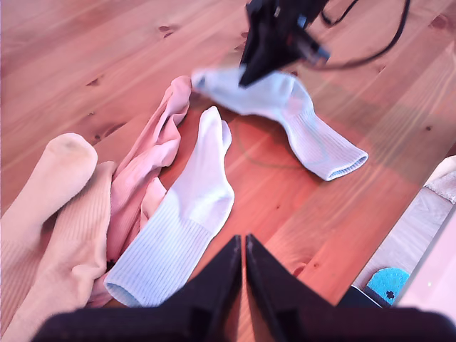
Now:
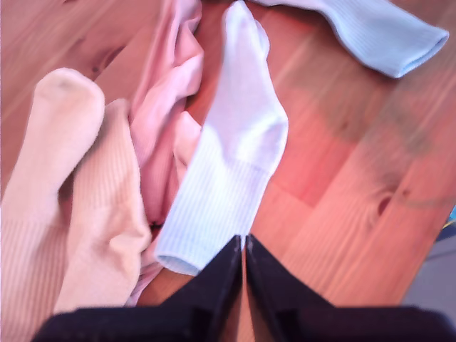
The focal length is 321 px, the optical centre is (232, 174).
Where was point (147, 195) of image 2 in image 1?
[112, 237]
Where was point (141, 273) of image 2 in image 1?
[91, 299]
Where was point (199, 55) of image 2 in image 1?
[177, 139]
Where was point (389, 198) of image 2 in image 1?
[302, 267]
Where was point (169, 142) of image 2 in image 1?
[139, 199]
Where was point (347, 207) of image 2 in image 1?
hidden
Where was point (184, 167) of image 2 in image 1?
[147, 219]
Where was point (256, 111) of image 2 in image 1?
[209, 185]
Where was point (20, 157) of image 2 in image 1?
[21, 193]
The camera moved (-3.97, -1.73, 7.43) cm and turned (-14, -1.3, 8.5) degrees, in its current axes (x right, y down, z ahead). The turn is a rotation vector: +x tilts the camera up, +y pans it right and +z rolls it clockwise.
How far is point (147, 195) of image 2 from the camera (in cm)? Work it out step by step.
Same point in image 1: (112, 237)
Lens distortion: small
Without the rotation = (112, 237) rotated by (14, 1.3, -8.5) degrees = (128, 174)
Shift in y = 174 - 195 = -21 px
Pixels from centre = 174 - 174 = 0 px
Depth = (focal length × move down - pixels from centre × move ahead) / shift = (321 × (-1.73) - 0 × 7.43) / (-21) = (-555.33 - 0) / (-21) = -555.33 / (-21) = 26.4 cm
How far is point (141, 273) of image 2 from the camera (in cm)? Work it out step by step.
Same point in image 1: (91, 299)
Lens distortion: small
Without the rotation = (91, 299) rotated by (14, 1.3, -8.5) degrees = (122, 232)
Shift in y = 232 - 273 = -41 px
Pixels from centre = 232 - 174 = 58 px
Depth = (focal length × move down - pixels from centre × move ahead) / shift = (321 × (-1.73) - 58 × 7.43) / (-41) = (-555.33 - 430.94) / (-41) = -986.27 / (-41) = 24.1 cm
